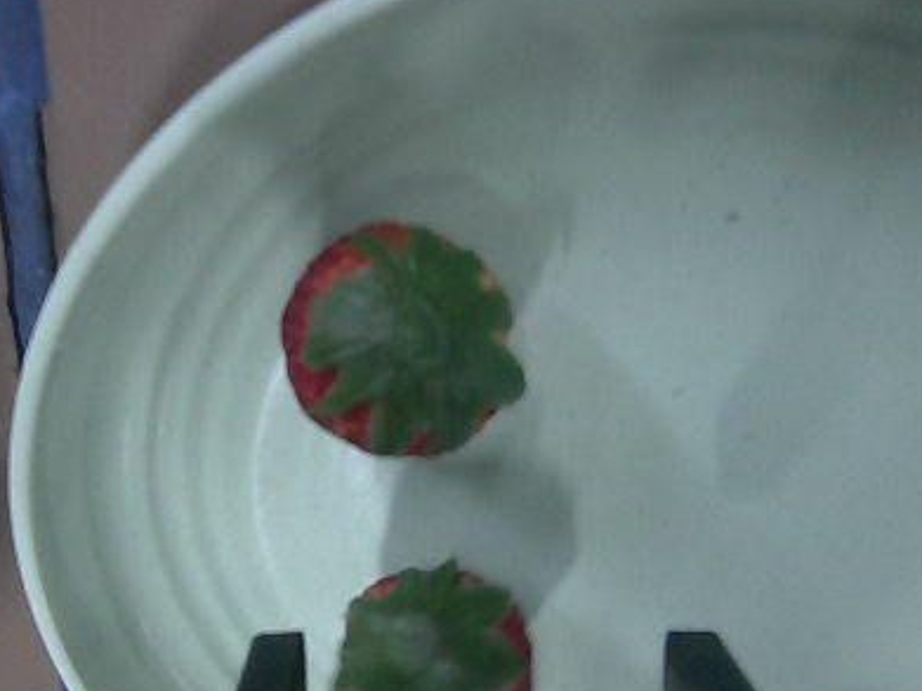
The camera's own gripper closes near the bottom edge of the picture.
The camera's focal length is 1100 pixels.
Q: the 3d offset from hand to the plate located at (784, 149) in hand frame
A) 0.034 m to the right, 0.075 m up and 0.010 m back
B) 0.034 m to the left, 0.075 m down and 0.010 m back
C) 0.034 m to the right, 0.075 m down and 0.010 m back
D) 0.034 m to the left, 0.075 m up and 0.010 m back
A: A)
